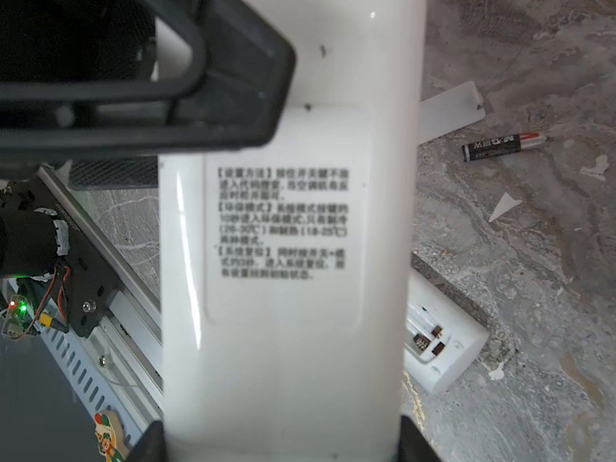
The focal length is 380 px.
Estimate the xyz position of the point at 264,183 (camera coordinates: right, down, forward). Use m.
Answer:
(-0.009, -0.009, 0.074)

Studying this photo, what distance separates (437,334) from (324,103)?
7.68 inches

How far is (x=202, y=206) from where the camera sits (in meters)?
0.074

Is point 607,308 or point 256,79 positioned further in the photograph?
point 607,308

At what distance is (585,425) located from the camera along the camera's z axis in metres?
0.223

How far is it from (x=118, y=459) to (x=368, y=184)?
1.202 ft

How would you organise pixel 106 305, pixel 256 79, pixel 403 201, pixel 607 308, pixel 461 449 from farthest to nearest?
pixel 106 305, pixel 461 449, pixel 607 308, pixel 403 201, pixel 256 79

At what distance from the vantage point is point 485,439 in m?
0.239

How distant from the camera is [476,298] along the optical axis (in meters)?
0.244

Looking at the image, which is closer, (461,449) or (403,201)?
(403,201)

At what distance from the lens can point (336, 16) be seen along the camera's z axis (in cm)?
7.1

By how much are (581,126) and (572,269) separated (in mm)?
77

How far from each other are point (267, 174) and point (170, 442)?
0.194 ft

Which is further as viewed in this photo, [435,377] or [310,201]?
[435,377]

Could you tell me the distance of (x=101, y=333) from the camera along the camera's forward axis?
1.147 ft

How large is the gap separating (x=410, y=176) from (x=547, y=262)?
0.639ft

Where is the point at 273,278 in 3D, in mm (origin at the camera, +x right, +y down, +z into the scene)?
(-7, 9, 76)

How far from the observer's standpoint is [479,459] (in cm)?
24.0

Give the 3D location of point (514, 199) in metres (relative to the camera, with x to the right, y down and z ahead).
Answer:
(0.122, -0.018, 0.239)

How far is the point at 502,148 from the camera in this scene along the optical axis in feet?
0.771

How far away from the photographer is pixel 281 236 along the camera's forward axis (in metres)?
0.075

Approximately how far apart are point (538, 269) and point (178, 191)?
0.743 ft

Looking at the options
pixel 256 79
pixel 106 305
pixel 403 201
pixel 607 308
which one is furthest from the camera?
pixel 106 305
